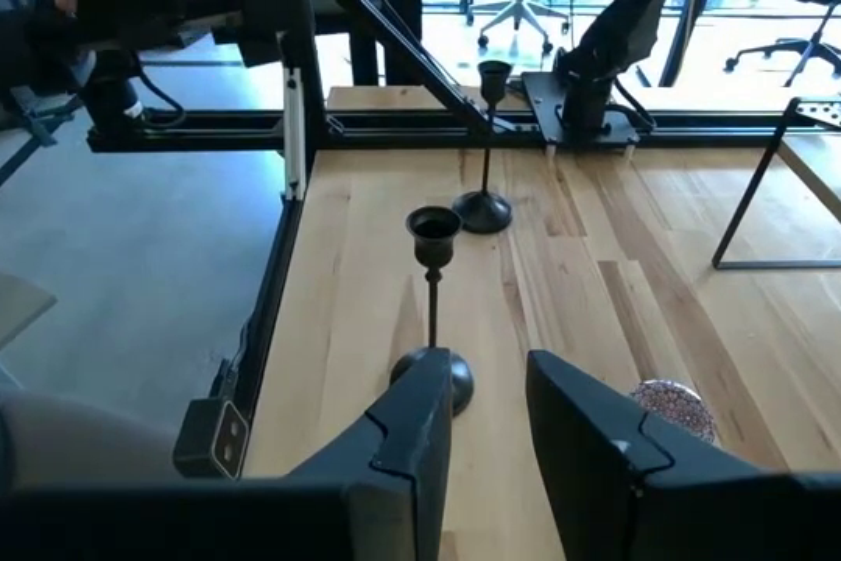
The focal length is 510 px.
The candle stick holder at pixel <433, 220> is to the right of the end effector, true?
Nope.
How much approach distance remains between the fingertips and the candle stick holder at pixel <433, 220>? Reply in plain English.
The fingertips would draw level with the candle stick holder at pixel <433, 220> after a forward move of 19.9 cm.
